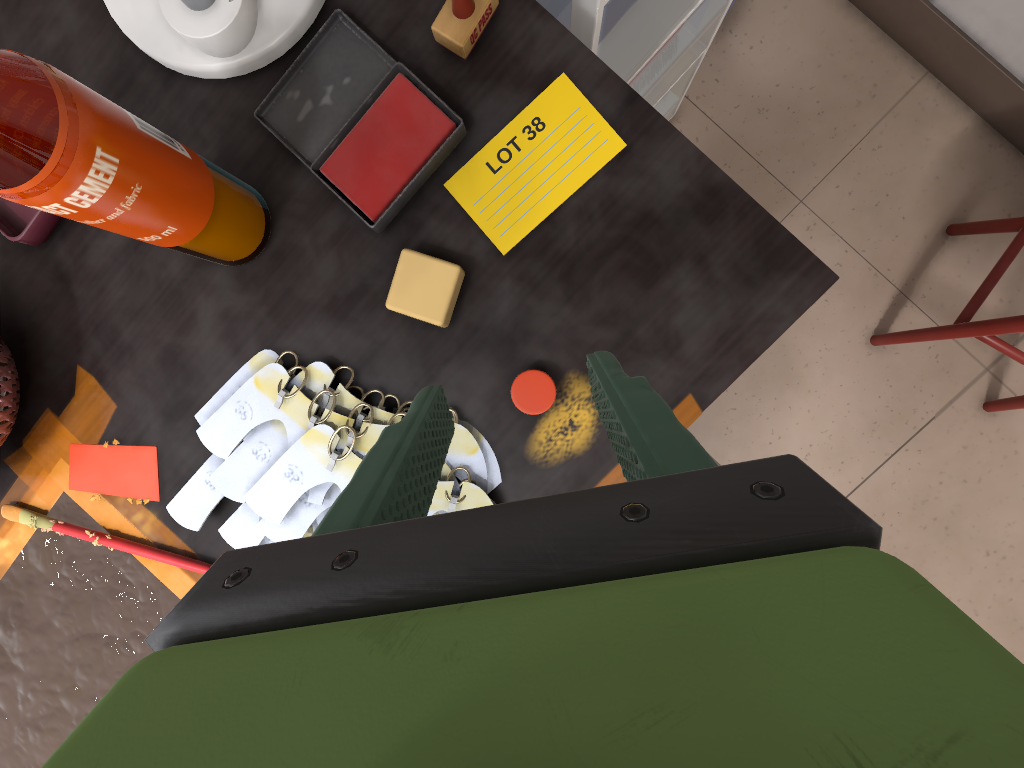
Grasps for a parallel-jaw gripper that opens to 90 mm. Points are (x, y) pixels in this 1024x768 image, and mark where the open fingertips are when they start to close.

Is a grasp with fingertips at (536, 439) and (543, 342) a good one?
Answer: Yes

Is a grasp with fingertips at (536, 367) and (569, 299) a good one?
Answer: No

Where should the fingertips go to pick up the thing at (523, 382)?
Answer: [[503, 373], [564, 408]]

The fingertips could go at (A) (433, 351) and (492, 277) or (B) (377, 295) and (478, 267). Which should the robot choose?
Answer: B

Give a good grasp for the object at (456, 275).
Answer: [[387, 277], [470, 304]]

